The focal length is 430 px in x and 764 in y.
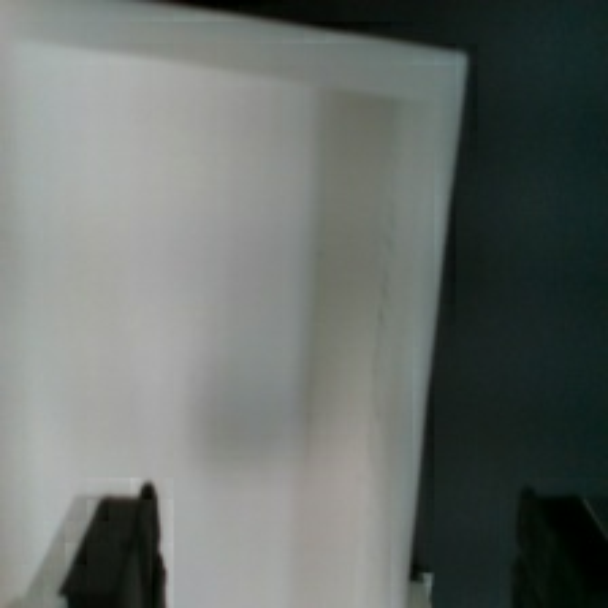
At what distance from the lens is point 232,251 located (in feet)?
0.617

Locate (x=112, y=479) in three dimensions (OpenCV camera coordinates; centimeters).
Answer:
(-9.3, 4.8, 20.4)

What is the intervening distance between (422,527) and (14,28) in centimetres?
21.8

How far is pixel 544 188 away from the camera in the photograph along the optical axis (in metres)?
0.190

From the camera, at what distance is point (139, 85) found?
0.175 meters

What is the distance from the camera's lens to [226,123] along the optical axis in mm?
179

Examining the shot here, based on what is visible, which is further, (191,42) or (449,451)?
(449,451)

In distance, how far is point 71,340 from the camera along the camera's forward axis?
0.193m

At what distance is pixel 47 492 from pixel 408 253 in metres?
0.180

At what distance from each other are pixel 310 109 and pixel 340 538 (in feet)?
0.387

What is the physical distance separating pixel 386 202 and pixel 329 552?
102mm

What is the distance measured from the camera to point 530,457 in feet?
0.695

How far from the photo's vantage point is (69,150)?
0.586 ft

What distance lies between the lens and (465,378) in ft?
0.666

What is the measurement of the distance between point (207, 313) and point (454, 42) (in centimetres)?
12.4

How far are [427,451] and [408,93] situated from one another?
3.78 inches

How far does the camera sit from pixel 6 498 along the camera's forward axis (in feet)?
0.667

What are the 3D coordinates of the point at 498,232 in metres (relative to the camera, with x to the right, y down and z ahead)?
(0.085, -0.017, 0.192)

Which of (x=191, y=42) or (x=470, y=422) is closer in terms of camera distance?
(x=191, y=42)

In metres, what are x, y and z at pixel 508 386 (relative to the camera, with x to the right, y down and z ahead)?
(0.095, 0.023, 0.205)
